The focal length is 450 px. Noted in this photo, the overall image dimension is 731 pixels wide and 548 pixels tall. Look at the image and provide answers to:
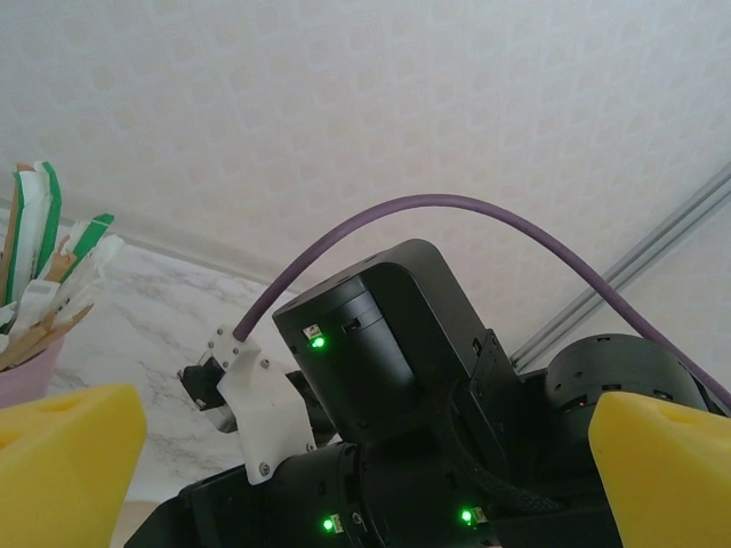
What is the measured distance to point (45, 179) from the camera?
291 mm

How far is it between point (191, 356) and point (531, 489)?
0.46 metres

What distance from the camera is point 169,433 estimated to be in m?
0.45

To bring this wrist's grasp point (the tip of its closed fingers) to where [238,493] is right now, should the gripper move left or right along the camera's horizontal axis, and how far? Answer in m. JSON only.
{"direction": "left", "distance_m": 0.058}

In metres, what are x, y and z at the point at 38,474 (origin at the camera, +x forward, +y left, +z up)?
(0.066, 0.049, -0.030)

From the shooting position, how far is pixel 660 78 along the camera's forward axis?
601 mm

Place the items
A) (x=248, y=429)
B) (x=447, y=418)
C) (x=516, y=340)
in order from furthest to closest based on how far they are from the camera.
(x=516, y=340) → (x=248, y=429) → (x=447, y=418)

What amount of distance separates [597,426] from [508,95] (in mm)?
567

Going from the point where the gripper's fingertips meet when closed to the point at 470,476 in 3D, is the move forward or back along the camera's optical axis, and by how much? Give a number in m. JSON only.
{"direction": "forward", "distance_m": 0.049}

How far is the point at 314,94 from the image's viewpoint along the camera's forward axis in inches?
20.98

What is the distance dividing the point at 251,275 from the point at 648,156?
0.64m

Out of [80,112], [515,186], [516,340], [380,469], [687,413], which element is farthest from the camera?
[516,340]

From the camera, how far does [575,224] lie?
762 mm

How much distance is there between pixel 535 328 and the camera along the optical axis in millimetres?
950

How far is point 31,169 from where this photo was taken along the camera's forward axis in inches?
11.50

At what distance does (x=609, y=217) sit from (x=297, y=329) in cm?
76.0

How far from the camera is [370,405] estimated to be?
0.539 feet

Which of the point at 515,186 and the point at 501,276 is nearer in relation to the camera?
the point at 515,186

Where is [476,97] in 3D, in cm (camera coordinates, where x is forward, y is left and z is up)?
(57.0, -14.4, 22.3)

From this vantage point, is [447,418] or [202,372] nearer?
[447,418]

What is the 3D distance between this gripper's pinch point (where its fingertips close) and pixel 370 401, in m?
0.07

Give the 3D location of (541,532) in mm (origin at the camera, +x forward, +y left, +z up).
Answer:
(131, -53, -77)

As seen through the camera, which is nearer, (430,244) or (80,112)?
(430,244)

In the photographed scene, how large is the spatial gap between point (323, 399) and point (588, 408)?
92mm

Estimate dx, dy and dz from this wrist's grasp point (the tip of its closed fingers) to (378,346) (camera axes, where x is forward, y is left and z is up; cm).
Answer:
(6.5, -0.4, 0.3)

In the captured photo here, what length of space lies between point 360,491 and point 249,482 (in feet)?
0.19

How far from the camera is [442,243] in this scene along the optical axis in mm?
736
